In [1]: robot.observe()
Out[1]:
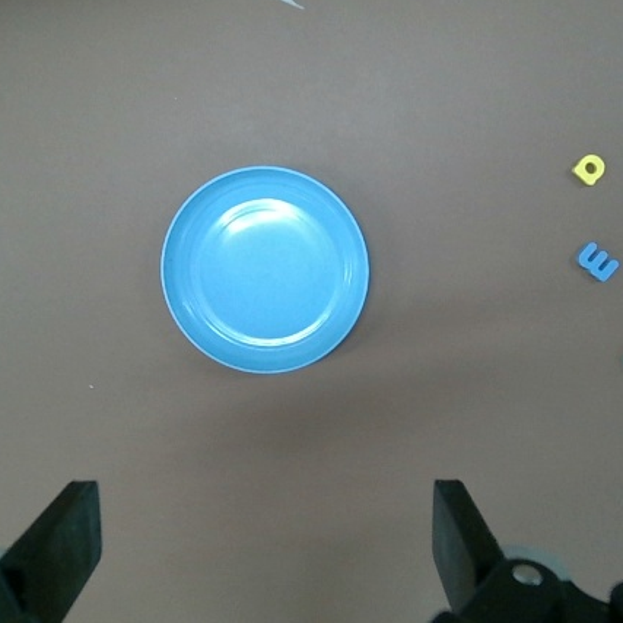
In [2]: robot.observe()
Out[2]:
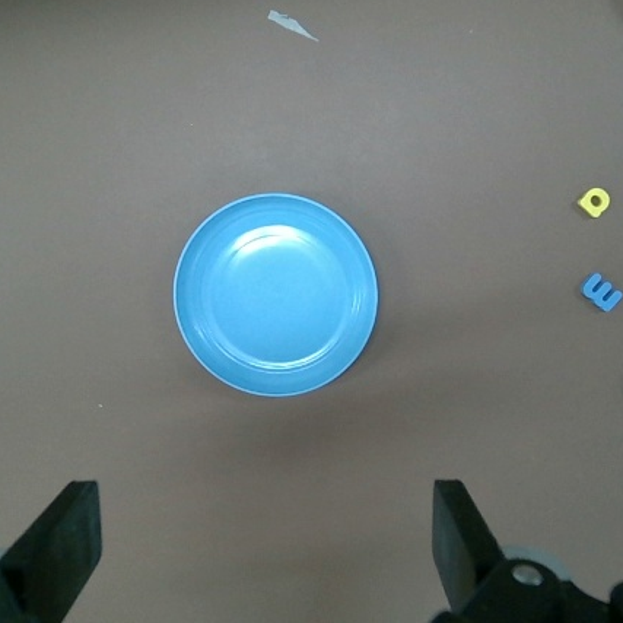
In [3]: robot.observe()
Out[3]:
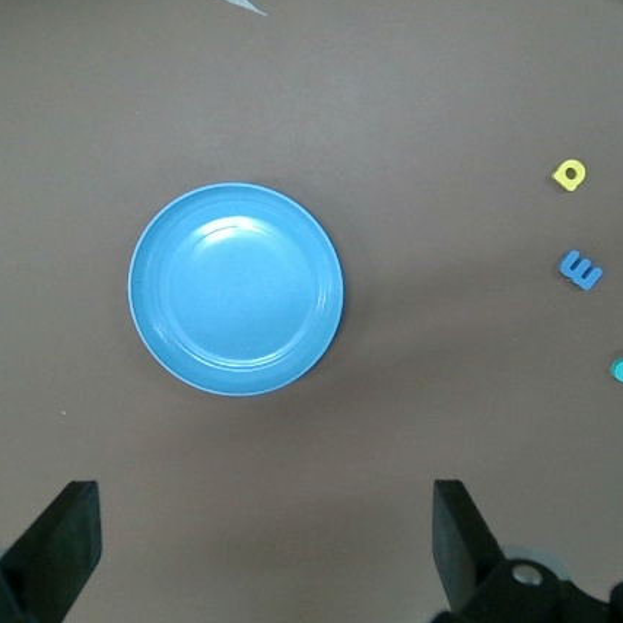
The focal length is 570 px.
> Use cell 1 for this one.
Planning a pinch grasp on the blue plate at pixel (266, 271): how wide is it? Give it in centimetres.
19.9 cm
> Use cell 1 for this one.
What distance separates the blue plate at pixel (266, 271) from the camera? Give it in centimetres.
55.4 cm
